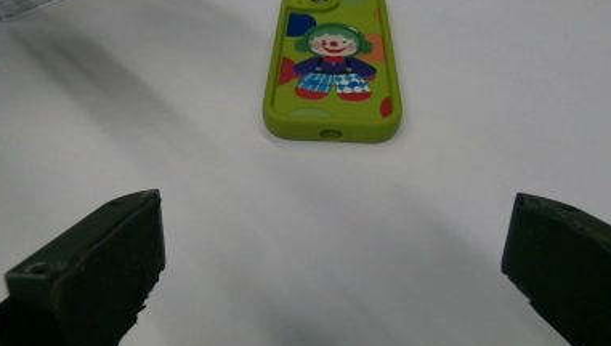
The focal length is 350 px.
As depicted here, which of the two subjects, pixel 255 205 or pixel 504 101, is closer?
pixel 255 205

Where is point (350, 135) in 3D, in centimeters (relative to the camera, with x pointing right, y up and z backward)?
(2.3, 2.0, -18.3)

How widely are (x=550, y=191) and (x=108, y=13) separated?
31.9 cm

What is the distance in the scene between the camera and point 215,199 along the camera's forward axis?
6.60 inches

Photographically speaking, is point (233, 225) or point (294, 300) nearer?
point (294, 300)

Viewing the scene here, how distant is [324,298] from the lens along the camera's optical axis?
0.139 metres

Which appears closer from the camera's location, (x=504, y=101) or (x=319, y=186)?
(x=319, y=186)

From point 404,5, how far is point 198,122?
0.183 m

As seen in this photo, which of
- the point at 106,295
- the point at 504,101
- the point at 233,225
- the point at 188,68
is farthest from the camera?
the point at 188,68

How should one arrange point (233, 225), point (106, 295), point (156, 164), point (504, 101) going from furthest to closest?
point (504, 101)
point (156, 164)
point (233, 225)
point (106, 295)

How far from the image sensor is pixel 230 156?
0.183 metres

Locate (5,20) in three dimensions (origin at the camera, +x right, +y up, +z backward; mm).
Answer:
(-231, 118, -263)

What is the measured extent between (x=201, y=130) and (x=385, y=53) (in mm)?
120

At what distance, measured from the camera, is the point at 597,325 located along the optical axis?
0.068m

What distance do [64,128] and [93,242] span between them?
171mm

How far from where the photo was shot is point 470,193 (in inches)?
6.60

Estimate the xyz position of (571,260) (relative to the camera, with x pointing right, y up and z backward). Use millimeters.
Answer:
(55, -18, -73)

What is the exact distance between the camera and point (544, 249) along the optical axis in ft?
0.258

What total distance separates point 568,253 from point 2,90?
29.5cm

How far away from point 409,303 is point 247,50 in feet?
0.608

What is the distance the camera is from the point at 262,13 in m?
0.264

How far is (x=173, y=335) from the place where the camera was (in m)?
0.132

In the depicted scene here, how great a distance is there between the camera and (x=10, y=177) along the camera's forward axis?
177 millimetres
